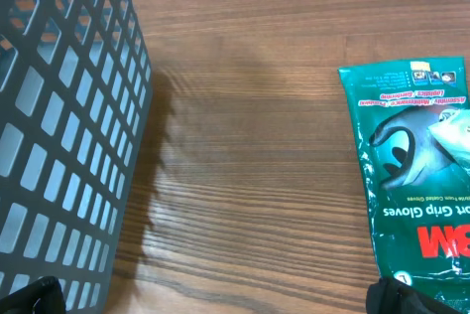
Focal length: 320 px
As seen from the camera, a string stretched from the gripper to the green packet located at (450, 248) would run in which direction, right or left?
right
Which direction, right or left, do you sweep the green packet located at (450, 248) to get it farther from the gripper, as the camera sees it?
right
Does the right side of the frame lie nearer to the grey basket located at (27, 88) than the left side does?
no
